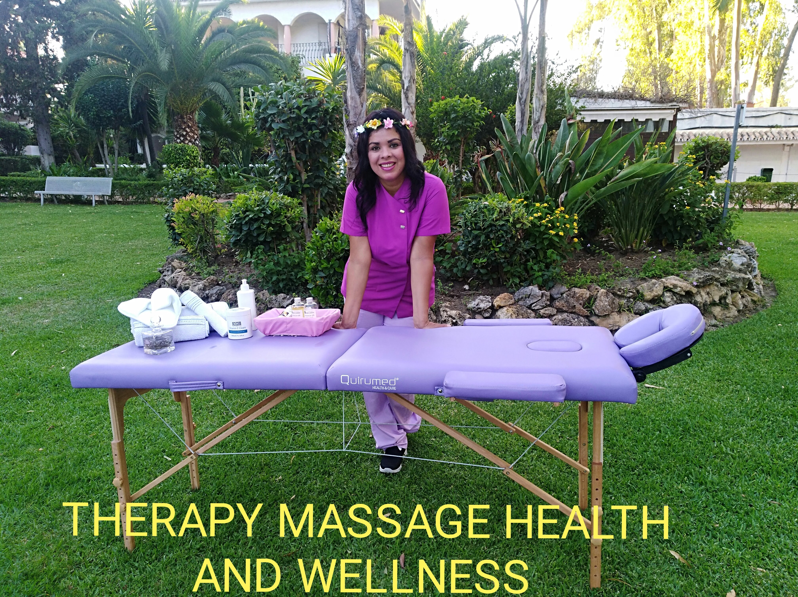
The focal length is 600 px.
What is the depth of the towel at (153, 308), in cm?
238.0
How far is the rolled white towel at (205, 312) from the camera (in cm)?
239.5
